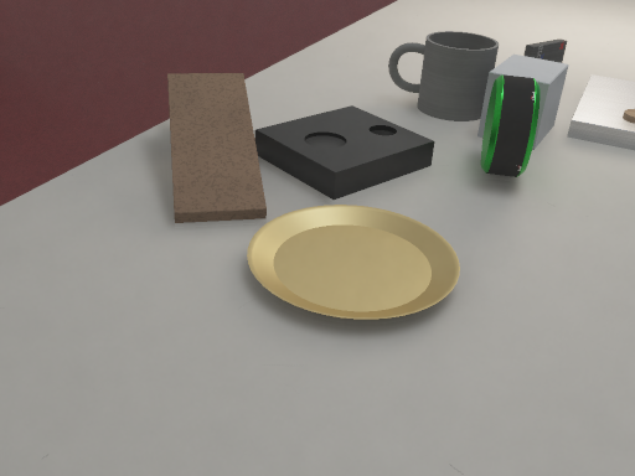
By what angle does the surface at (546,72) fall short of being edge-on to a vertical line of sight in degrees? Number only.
90
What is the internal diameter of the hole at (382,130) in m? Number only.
0.025
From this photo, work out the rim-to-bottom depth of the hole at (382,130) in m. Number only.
0.005
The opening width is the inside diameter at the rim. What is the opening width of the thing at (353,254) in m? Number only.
0.139
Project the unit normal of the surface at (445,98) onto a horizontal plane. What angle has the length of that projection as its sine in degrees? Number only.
90
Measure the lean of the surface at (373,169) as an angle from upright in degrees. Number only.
0
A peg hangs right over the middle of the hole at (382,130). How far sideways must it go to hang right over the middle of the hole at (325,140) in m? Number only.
0.060
